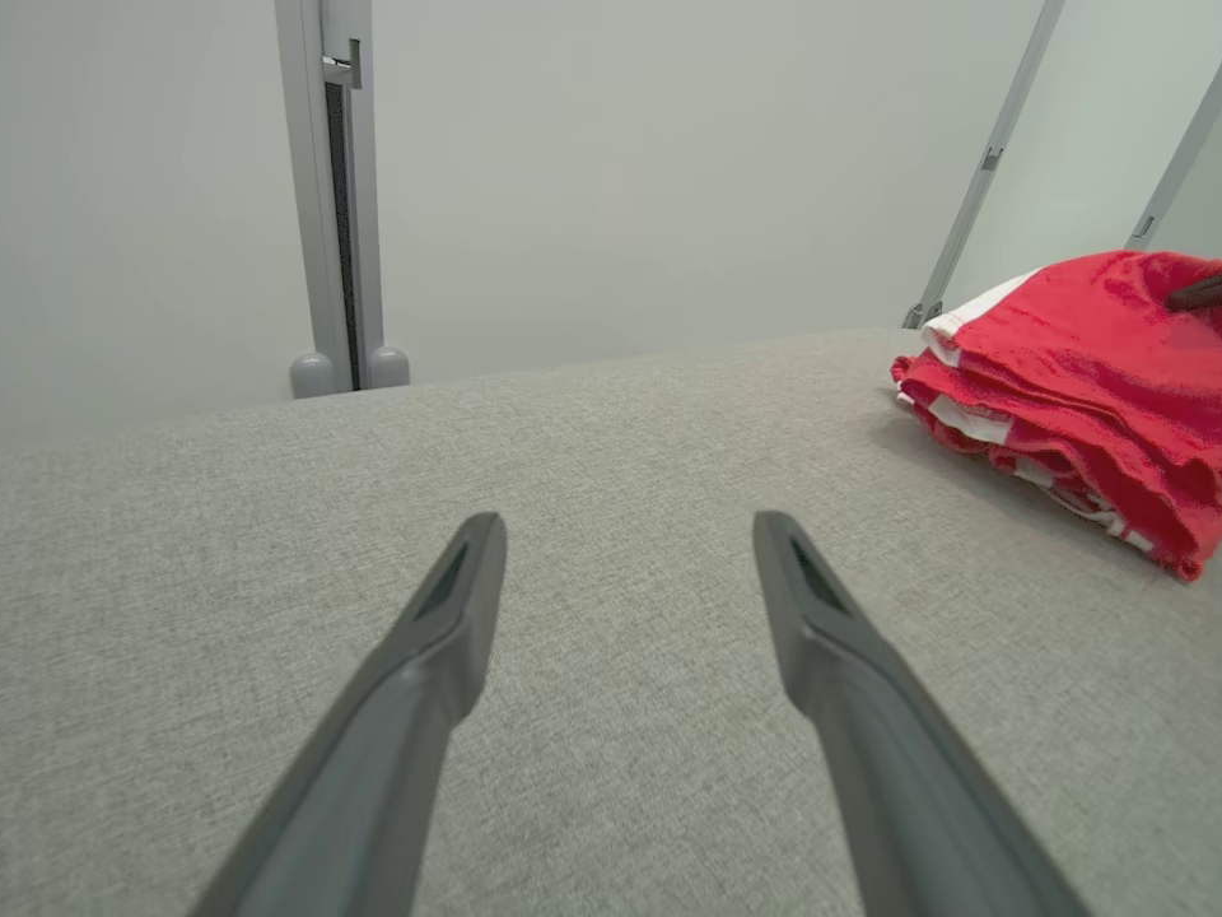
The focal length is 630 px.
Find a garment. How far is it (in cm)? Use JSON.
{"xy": [1132, 403], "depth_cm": 28.7}
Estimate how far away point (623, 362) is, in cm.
38.9
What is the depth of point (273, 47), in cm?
45.2
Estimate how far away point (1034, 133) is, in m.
1.039
